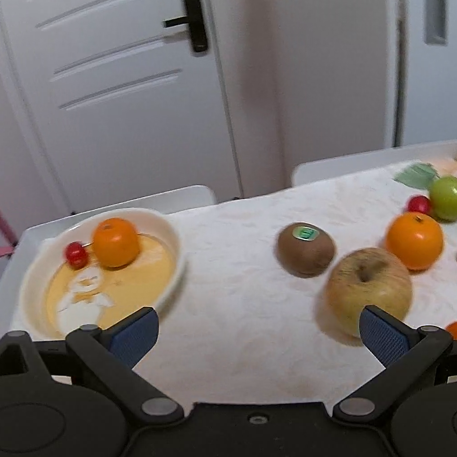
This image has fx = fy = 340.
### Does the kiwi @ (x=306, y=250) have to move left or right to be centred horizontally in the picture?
left

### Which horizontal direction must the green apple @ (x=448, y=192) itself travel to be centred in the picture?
left

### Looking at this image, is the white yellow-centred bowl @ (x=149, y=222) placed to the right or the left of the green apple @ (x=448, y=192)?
left

